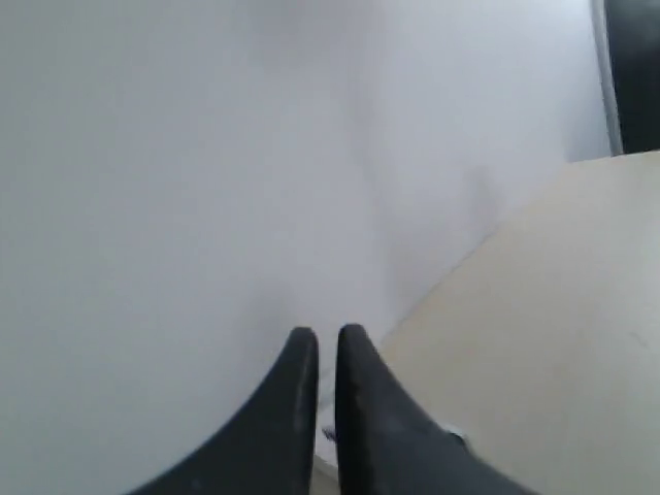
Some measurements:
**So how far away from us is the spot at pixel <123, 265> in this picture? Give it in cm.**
approx. 43.2 cm

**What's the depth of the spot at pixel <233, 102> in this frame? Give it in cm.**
approx. 51.5 cm

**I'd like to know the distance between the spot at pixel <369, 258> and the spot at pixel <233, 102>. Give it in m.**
approx. 0.260 m

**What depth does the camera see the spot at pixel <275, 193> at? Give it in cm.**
approx. 54.8 cm

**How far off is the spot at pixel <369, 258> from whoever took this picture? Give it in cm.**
approx. 64.8 cm

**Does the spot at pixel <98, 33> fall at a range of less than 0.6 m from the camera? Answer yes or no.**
yes

